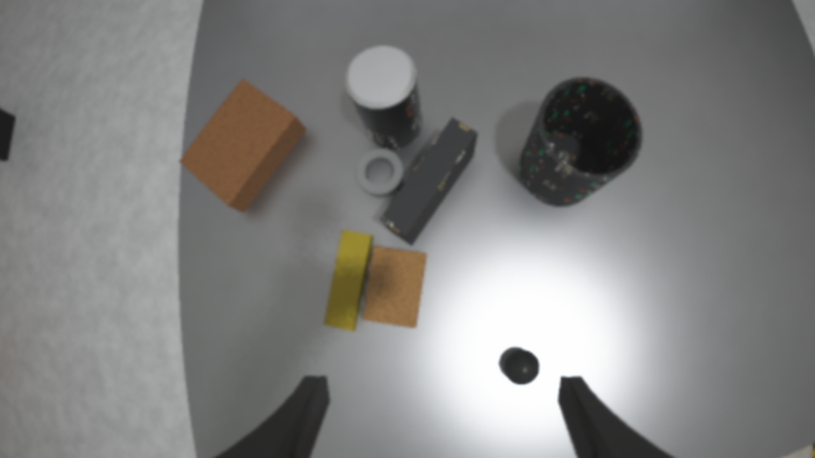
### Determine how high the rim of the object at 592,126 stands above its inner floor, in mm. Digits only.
126

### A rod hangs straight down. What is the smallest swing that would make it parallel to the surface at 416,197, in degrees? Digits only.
89

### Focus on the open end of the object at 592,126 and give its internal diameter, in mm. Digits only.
89

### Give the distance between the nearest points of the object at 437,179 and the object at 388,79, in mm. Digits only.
35

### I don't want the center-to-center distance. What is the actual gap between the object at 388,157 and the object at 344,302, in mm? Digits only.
44

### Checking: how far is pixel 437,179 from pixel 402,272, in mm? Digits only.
109

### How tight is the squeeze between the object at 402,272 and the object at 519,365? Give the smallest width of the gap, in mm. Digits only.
98

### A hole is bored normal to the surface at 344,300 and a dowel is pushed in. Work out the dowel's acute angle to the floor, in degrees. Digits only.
90

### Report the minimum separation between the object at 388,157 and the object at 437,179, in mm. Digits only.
18

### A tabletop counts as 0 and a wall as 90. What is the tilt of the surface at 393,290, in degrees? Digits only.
0

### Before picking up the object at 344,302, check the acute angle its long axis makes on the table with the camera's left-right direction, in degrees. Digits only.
79

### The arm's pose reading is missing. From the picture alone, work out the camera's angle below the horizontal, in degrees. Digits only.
80

